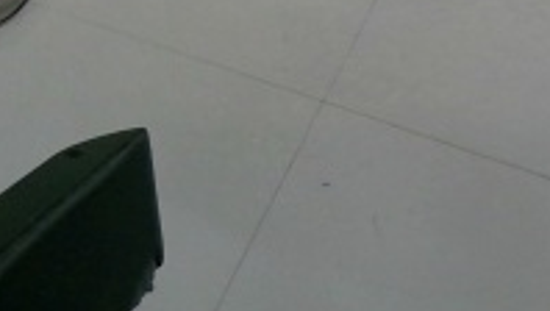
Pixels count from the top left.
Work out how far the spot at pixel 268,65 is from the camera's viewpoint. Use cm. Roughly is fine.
22 cm
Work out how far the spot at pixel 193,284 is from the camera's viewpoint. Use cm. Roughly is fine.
19 cm
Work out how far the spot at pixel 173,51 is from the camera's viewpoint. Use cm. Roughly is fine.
23 cm
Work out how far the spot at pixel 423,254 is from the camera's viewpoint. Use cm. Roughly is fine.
18 cm
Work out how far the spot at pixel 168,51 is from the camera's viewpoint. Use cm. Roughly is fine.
23 cm
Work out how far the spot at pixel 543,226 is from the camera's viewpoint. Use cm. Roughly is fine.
17 cm
